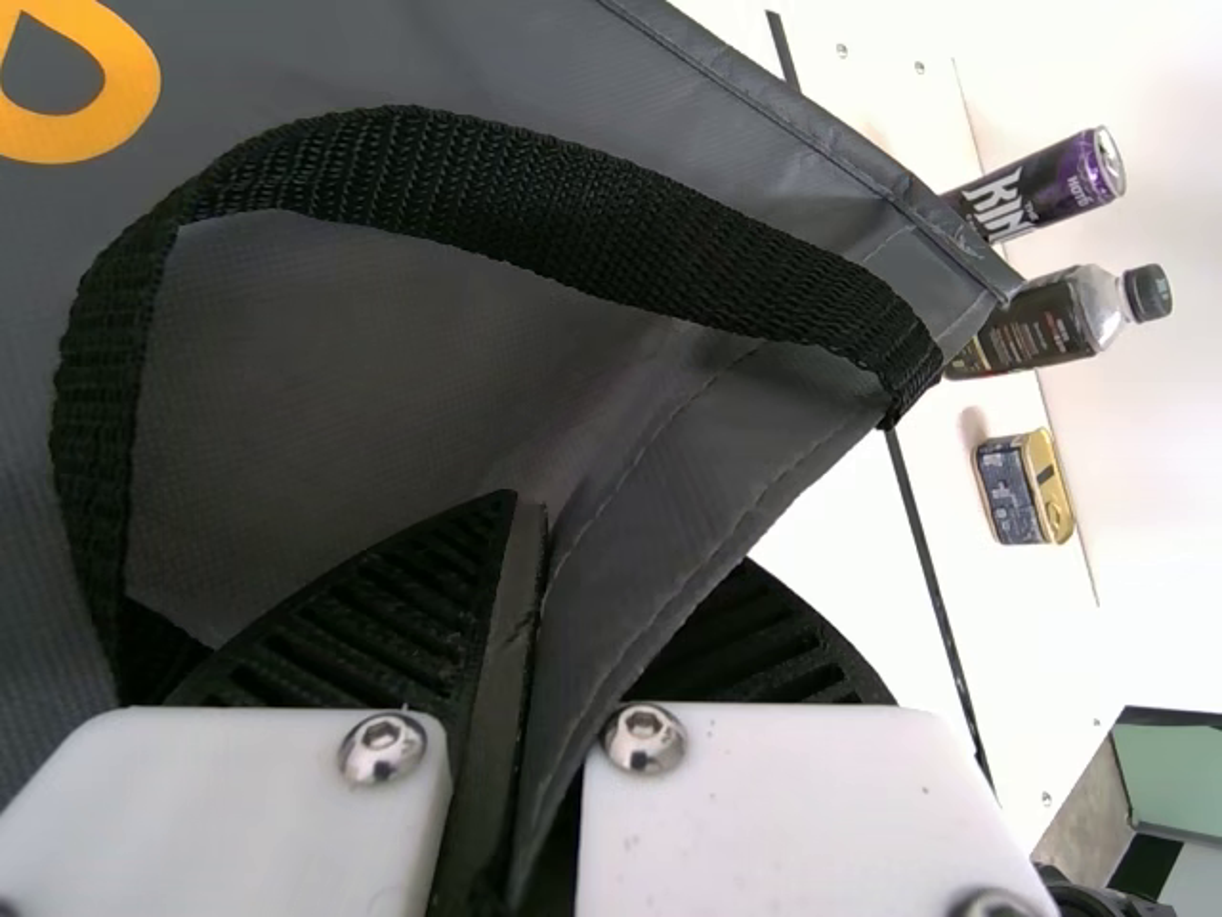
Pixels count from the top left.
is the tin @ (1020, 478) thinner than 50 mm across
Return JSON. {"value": false}
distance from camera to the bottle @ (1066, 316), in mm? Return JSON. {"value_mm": 557}
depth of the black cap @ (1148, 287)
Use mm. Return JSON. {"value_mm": 542}
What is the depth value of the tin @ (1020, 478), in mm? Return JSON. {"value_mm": 639}
